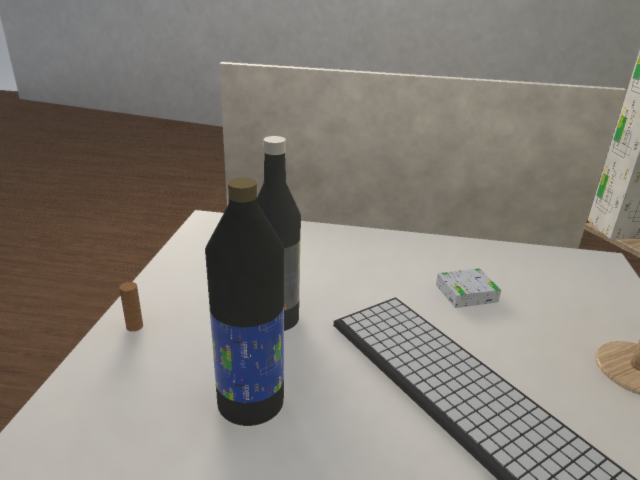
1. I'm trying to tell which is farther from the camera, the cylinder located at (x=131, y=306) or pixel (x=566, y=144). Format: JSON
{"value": "pixel (x=566, y=144)"}
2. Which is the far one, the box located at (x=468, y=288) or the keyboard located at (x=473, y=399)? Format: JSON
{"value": "box"}
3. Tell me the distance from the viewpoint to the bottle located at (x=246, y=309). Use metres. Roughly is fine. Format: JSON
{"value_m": 0.58}
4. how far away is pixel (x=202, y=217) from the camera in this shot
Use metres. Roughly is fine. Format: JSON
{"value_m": 1.18}
